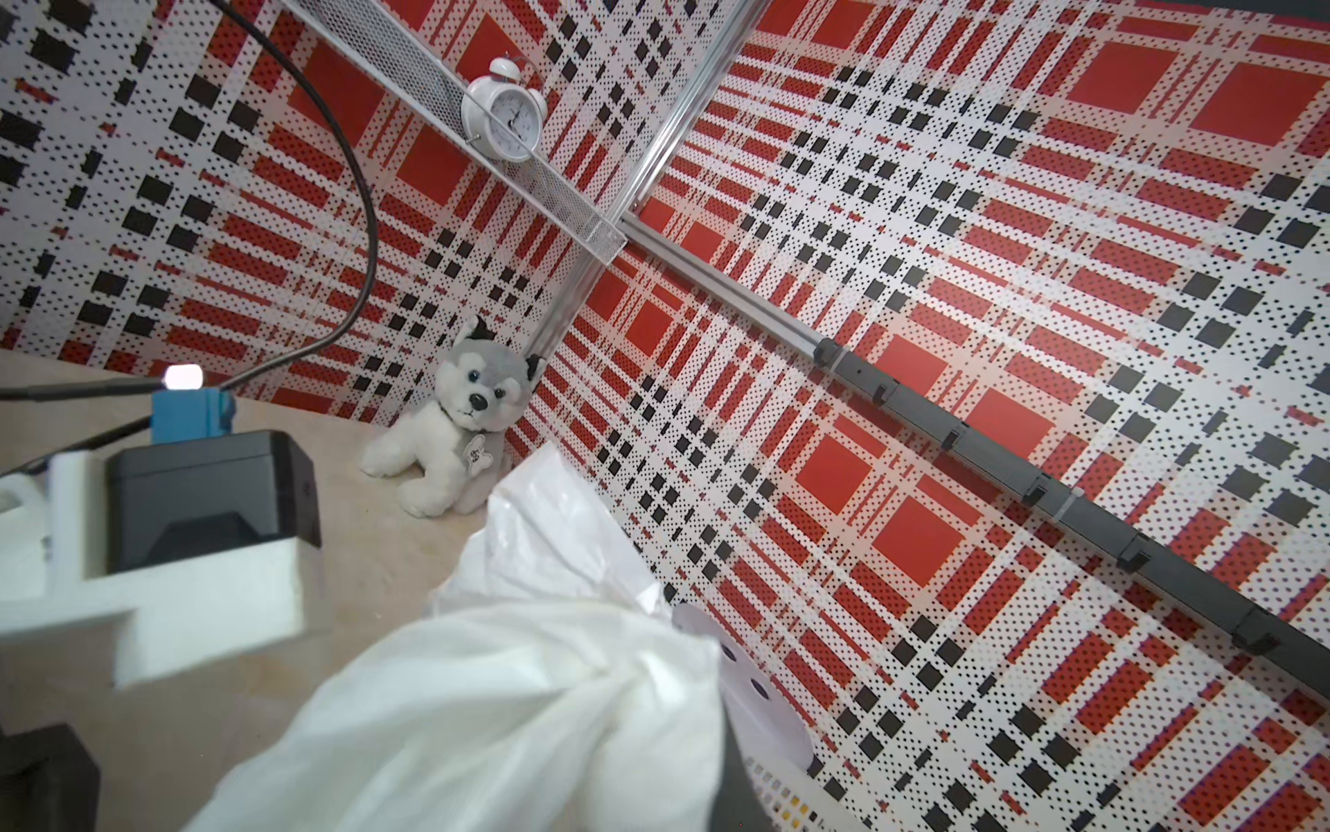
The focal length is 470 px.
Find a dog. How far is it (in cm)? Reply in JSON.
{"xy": [450, 437], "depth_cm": 57.6}
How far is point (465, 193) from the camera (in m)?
0.652
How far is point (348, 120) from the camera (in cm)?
52.6
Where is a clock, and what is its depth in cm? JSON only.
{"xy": [506, 134], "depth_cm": 54.3}
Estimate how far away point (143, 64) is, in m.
0.414
